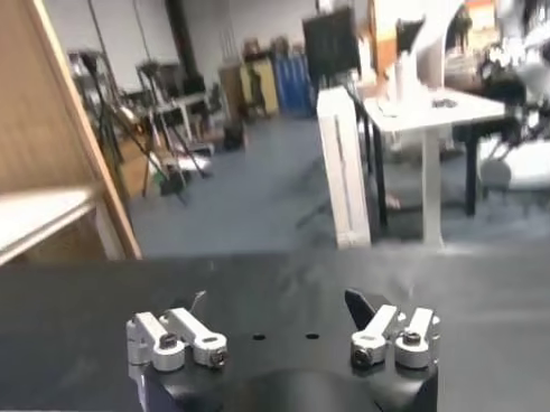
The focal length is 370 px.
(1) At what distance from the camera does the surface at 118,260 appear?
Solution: Roughly 64.3 cm.
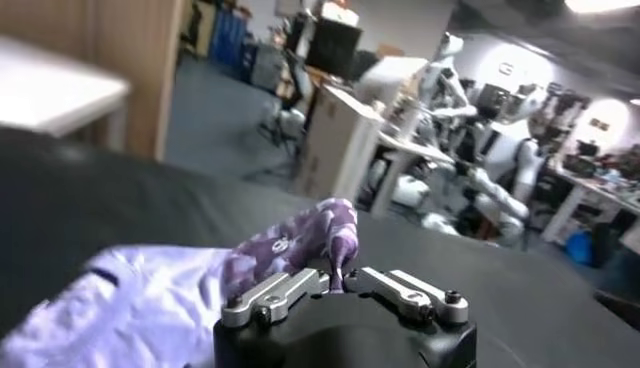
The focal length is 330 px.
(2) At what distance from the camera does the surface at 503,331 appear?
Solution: Roughly 47.6 cm.
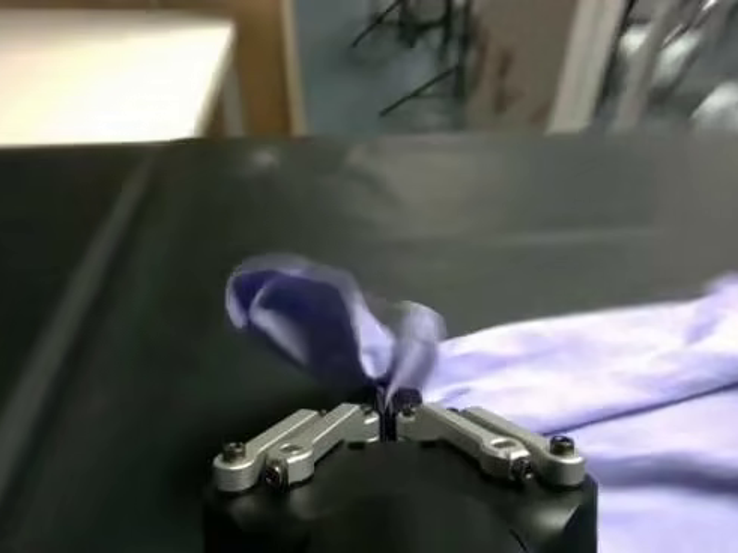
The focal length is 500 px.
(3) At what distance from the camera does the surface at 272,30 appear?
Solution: Roughly 96.8 cm.
